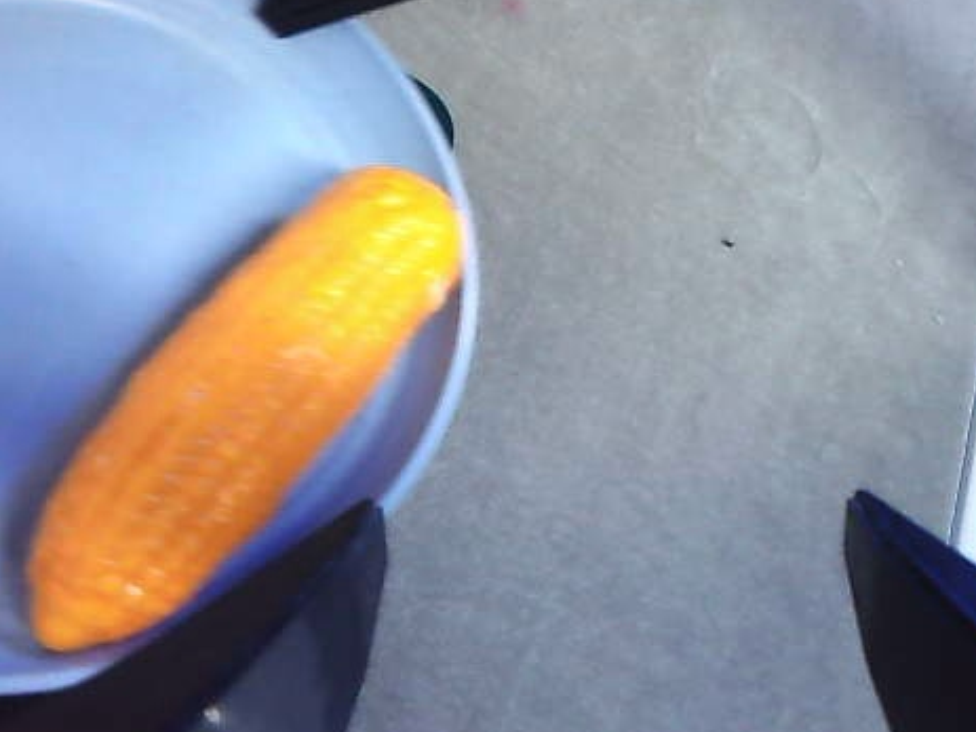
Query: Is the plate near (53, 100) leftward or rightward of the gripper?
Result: left
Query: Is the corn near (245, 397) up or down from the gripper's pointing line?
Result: down
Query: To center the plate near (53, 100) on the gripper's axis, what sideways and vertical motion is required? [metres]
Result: left: 0.160 metres and up: 0.027 metres
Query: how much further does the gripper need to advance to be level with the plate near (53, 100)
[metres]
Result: 0.168 metres
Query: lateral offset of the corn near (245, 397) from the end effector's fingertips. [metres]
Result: left: 0.093 metres
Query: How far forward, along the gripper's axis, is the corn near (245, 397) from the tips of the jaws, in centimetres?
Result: 10.6 centimetres
